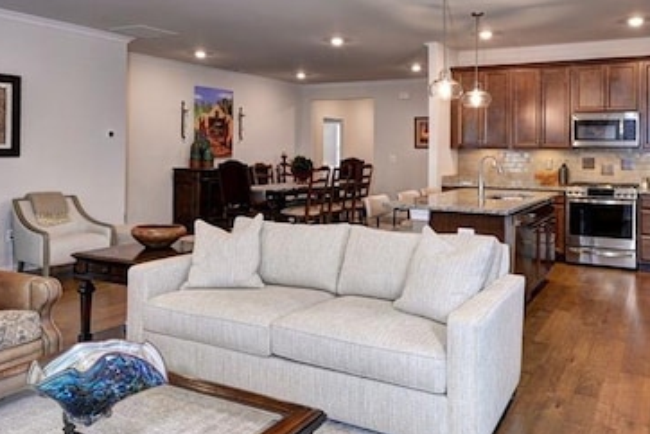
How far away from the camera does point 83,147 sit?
6744 millimetres

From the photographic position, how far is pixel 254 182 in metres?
9.67

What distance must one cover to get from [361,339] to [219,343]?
31.3 inches

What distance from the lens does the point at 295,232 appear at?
3.51m

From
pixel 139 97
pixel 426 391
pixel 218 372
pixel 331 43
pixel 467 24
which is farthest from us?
pixel 139 97

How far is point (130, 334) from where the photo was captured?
339cm

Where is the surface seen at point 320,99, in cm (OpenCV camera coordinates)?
(-5, -212, 1108)

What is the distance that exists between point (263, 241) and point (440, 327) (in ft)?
4.30

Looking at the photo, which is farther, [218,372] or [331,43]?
[331,43]

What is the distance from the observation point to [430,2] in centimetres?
516

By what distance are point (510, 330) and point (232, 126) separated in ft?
25.3

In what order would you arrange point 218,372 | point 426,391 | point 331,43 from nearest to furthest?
point 426,391 → point 218,372 → point 331,43

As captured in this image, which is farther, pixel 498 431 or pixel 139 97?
pixel 139 97

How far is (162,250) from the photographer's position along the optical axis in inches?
160

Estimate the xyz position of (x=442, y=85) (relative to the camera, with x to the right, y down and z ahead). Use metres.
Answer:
(0.98, -1.09, 4.98)

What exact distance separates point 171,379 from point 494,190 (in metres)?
5.58

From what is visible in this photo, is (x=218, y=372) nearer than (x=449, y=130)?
Yes

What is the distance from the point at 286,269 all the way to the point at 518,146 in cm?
461

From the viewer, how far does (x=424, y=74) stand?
9.48 metres

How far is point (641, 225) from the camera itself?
628cm

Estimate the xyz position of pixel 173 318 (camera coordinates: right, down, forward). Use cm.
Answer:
(-76, 52, 315)

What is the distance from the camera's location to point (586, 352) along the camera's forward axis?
3738 mm

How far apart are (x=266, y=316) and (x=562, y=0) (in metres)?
3.85
